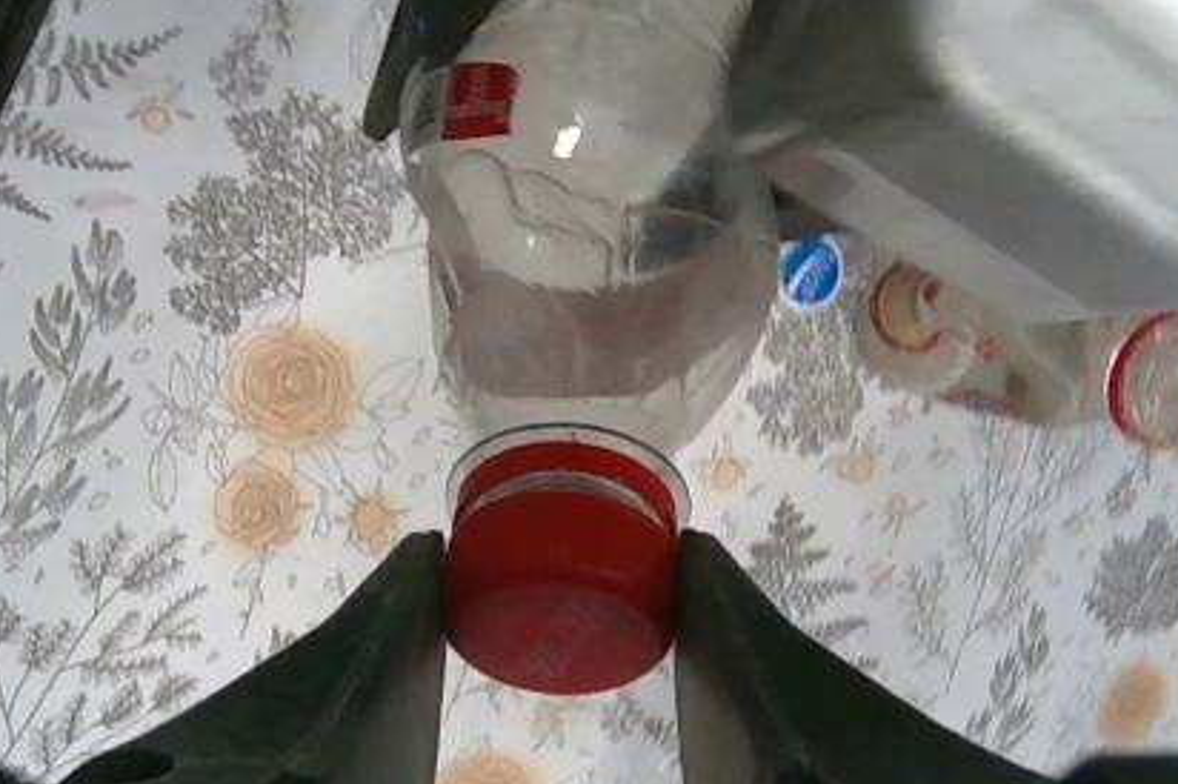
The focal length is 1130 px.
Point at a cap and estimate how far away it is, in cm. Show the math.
Location: (567, 513)
Edge pixels: (551, 694), (576, 426)
Span in the image = √((576 - 551)² + (694 - 426)²) = 269 px
True span ≈ 3.4 cm
Distance = focal length × true span / span in the image = 1130 × 3.4 / 269 = 14.3 cm
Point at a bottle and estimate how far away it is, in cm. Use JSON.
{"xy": [1165, 373], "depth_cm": 31.1}
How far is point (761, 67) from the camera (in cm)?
8.5
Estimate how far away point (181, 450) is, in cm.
35.7
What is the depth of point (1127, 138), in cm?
7.6
